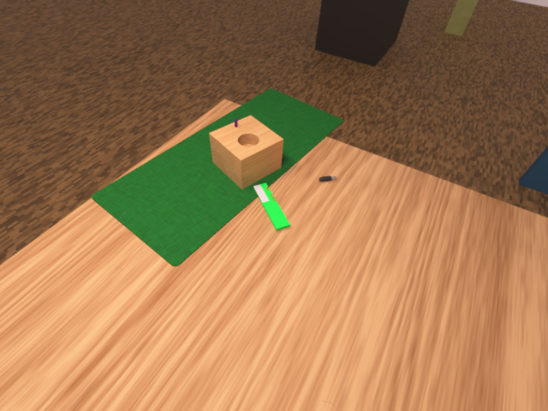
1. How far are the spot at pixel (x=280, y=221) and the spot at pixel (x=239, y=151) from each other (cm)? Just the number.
13
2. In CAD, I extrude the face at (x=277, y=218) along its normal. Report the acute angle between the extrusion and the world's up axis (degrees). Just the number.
1
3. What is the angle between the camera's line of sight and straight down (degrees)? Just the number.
41
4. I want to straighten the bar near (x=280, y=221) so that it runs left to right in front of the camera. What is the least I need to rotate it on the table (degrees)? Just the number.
66
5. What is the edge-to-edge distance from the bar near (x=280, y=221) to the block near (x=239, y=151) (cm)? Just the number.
1
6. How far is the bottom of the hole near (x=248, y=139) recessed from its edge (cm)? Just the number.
2
